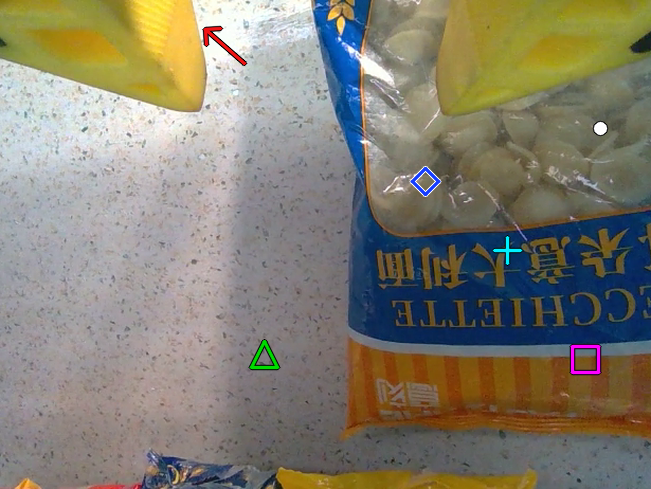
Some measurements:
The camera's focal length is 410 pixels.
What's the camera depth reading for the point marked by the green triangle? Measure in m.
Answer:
I'd say 0.244 m.
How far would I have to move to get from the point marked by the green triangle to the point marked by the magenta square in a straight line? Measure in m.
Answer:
Around 0.165 m.
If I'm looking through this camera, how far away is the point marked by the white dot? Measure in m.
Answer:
It's about 0.152 m away.
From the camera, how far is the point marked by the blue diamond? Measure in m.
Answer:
The point marked by the blue diamond sits about 0.160 m away.
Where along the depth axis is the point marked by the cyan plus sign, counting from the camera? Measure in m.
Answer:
Roughly 0.147 m from the viewpoint.
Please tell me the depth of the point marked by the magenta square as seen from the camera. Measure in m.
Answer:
I'd estimate 0.143 m.
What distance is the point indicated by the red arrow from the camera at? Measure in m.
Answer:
It's roughly 0.227 m from the lens.
